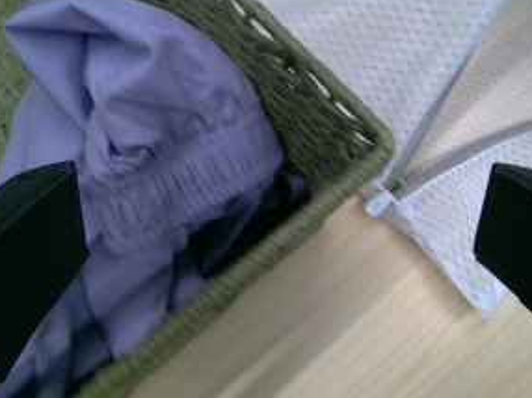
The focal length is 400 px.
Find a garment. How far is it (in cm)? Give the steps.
Position in the image: (136, 119)
Opposite edges: (97, 365), (157, 9)
Span in pixels = sqrt((157 - 97)^2 + (365 - 9)^2) = 361 px
True span ≈ 17.2 cm
Distance from the camera = focal length * true span / span in pixels = 400 * 17.2 / 361 = 19.1 cm
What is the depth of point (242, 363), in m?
0.236
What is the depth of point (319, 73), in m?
0.160
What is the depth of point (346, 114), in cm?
15.9
